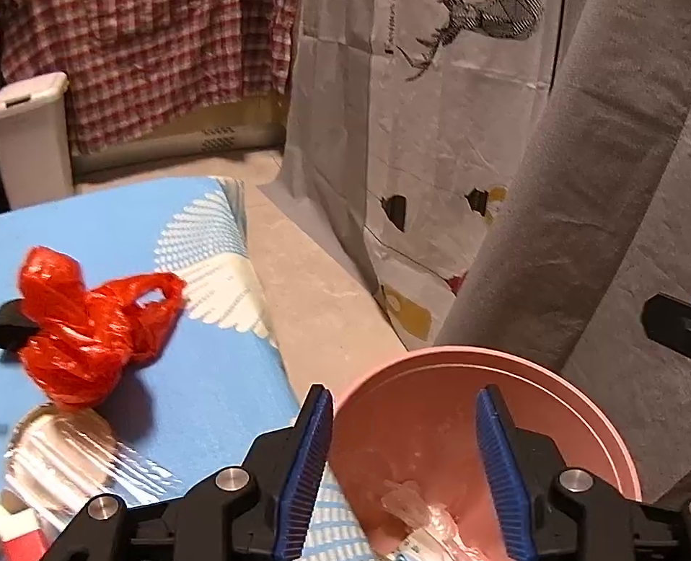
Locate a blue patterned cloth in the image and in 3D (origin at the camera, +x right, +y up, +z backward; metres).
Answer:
(204, 385), at (-0.093, -0.067, -0.274)

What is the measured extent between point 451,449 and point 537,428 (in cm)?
10.2

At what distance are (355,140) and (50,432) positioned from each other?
0.66 metres

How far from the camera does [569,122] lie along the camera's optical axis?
32.3cm

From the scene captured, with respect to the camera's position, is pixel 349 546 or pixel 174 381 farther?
pixel 174 381

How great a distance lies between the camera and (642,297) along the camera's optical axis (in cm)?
33.1

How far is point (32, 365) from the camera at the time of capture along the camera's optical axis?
20.2 centimetres

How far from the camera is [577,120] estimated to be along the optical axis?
319 millimetres

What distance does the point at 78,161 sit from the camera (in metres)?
1.08

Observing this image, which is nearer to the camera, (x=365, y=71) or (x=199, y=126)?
(x=365, y=71)

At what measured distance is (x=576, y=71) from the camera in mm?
303

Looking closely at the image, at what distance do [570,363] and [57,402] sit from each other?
459mm

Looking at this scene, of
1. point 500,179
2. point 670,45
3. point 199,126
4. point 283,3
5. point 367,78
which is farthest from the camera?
point 199,126

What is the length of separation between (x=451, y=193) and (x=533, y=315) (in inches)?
8.14

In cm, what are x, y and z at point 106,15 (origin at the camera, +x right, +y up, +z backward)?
(-61.9, 64.5, -84.0)

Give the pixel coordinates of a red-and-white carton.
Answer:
(24, 544)

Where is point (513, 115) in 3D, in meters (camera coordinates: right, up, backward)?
(0.178, 0.182, -0.434)

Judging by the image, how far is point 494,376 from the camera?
0.37 m

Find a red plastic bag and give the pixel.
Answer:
(89, 331)

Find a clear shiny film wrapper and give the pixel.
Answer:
[60,457]

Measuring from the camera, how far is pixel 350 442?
1.119 ft
